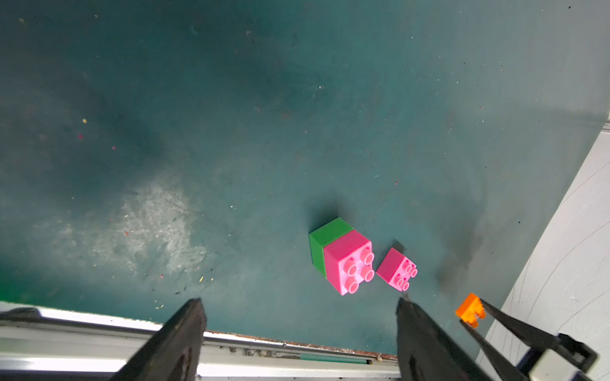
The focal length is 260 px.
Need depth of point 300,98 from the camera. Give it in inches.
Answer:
About 6.5 inches.
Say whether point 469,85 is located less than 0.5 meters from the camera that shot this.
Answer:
Yes
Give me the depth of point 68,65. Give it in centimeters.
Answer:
Roughly 10.2 centimeters.
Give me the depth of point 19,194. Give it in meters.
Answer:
I'd estimate 0.109 meters.
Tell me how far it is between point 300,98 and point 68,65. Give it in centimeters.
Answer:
About 11.5 centimeters, straight-line.
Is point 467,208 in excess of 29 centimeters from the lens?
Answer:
Yes
